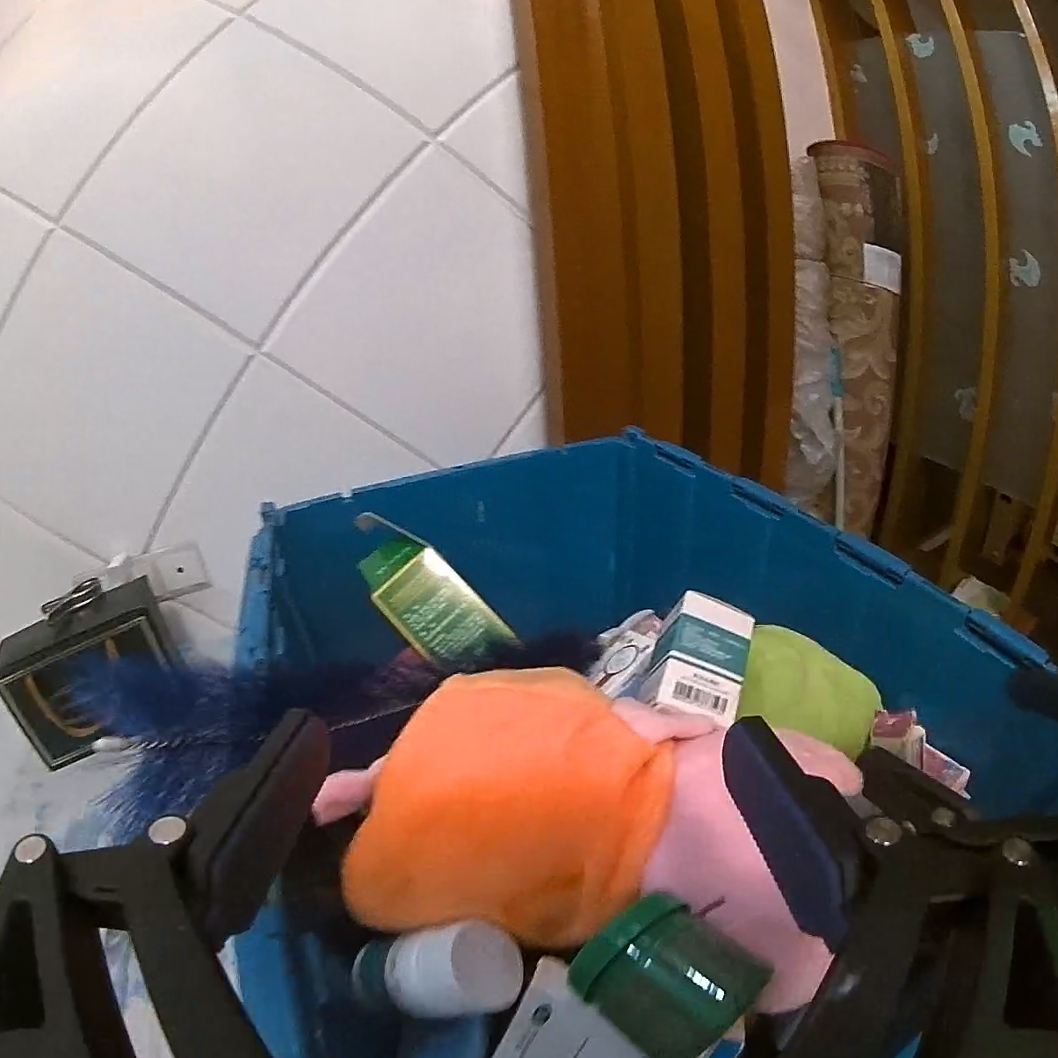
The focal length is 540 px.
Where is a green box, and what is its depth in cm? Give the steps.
Location: (436, 600)
Opposite edges: (391, 624), (450, 567)
Span in pixels = sqrt((450 - 391)^2 + (624 - 567)^2) = 82 px
Actual span: about 5.4 cm
Depth = focal length * actual span / span in pixels = 540 * 5.4 / 82 = 35.6 cm
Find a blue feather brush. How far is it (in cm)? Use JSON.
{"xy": [172, 706], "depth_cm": 15.5}
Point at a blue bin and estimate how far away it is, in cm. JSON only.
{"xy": [568, 521], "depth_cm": 59.4}
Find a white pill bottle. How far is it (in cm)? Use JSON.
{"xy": [449, 969], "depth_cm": 12.9}
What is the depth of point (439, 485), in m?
0.52
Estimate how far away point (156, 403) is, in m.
0.63
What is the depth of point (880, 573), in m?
0.30
